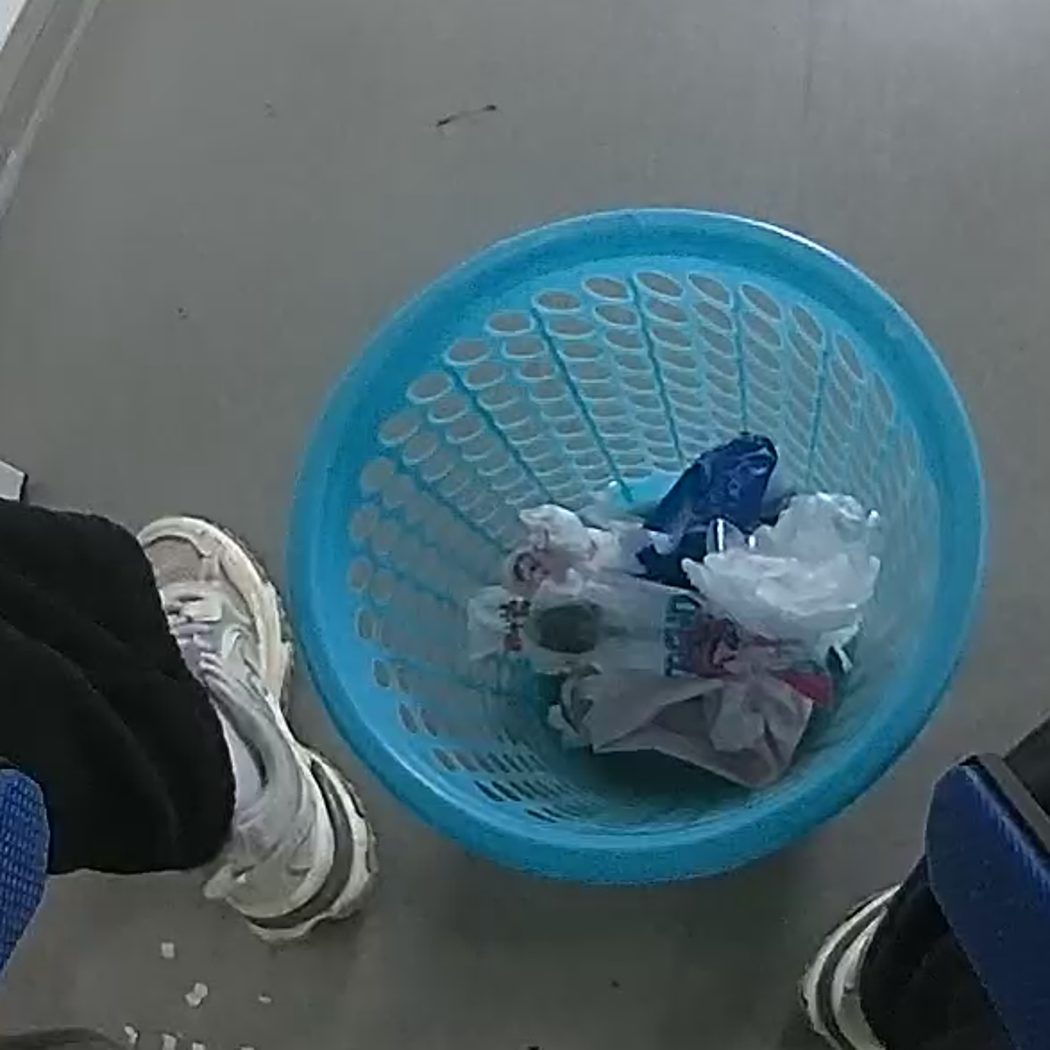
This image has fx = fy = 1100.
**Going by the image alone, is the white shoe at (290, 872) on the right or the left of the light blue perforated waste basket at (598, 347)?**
Left

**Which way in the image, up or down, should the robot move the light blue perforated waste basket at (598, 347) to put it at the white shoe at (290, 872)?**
Down

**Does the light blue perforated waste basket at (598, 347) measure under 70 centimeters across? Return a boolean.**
True

